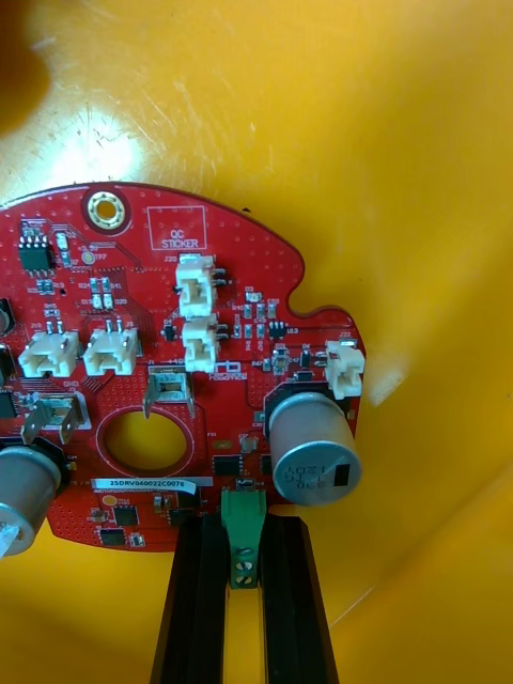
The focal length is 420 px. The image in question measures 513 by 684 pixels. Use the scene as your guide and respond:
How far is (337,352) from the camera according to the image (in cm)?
8.1

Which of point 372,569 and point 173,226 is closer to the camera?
point 173,226

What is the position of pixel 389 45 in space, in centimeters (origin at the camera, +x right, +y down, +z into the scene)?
(2.6, -5.1, 7.4)

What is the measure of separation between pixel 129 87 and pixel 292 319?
0.051 meters

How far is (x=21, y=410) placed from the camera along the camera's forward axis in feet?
0.282

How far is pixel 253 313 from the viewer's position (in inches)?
3.08

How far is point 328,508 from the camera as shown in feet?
0.353

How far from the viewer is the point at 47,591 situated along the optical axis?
0.115 meters

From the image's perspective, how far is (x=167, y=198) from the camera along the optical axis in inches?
2.67

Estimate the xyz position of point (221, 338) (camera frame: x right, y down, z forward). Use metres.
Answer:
(-0.005, 0.001, 0.080)

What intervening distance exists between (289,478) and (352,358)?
26 millimetres

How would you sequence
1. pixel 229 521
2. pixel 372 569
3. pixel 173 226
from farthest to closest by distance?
pixel 372 569
pixel 229 521
pixel 173 226

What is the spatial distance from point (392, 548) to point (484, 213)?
0.286 ft

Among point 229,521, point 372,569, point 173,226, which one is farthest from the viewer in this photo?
point 372,569

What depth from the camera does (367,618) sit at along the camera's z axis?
11.5cm

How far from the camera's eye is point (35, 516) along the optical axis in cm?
8.3

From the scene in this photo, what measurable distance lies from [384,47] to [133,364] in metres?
0.073

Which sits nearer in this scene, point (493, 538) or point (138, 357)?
point (138, 357)

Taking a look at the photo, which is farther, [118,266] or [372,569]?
[372,569]

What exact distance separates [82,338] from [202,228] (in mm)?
31

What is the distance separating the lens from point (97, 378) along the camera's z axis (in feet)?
0.276

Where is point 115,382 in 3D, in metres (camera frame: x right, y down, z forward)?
(-0.026, 0.010, 0.084)
